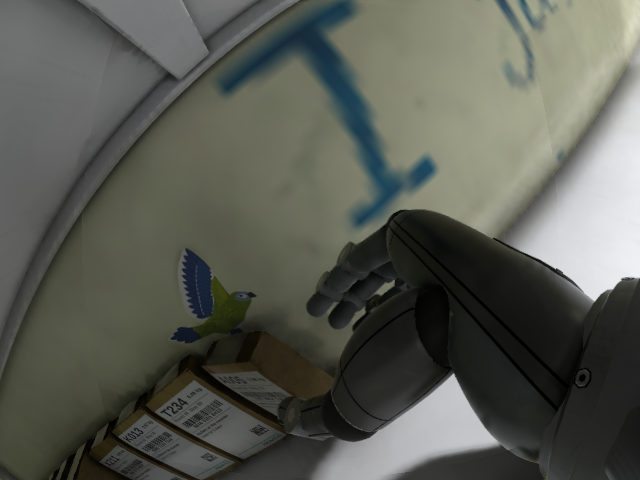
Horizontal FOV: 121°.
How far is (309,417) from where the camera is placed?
4.88 inches

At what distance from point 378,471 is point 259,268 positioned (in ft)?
0.690

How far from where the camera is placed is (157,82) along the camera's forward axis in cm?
18.0

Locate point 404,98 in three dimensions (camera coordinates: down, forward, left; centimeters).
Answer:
(-12.5, 24.1, -7.5)

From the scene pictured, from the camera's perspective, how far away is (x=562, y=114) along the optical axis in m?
0.279

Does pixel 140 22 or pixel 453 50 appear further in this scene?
pixel 453 50

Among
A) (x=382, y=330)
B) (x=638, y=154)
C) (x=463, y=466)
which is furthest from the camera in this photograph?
(x=638, y=154)

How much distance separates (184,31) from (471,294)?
0.585 feet

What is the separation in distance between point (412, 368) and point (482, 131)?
0.274 metres

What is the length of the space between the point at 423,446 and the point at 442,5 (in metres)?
0.400

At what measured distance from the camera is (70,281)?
226 millimetres

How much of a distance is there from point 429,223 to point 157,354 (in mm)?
290

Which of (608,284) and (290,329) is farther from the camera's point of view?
(290,329)

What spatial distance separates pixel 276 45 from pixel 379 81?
9.2 centimetres

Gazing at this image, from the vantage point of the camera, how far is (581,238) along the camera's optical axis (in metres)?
0.220

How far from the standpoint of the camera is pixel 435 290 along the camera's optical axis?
0.285 feet

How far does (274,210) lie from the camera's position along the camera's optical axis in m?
0.249

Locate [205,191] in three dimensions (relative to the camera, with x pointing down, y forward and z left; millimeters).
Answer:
(-39, 233, 93)

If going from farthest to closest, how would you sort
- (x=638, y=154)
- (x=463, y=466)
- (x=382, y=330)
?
(x=638, y=154) > (x=463, y=466) > (x=382, y=330)

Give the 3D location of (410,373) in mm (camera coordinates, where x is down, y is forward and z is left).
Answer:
(39, 81, -27)

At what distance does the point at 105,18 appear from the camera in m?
0.069

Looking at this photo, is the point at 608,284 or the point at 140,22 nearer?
the point at 140,22

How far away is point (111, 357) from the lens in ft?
0.847
